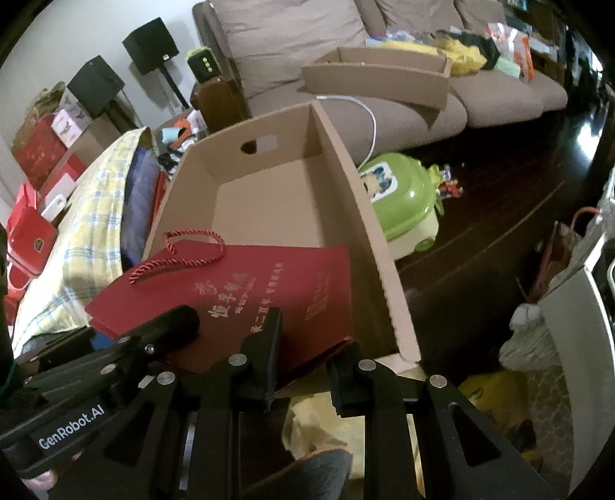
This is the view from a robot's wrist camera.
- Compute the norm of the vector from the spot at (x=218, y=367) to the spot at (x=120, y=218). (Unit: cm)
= 25.1
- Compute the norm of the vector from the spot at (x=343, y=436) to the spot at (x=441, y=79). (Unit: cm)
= 75.3
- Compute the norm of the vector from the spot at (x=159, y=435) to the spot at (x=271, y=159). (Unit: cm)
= 44.0
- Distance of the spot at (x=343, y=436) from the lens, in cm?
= 36.2
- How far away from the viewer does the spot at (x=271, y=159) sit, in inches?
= 16.4
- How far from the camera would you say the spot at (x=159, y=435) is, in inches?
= 1.6
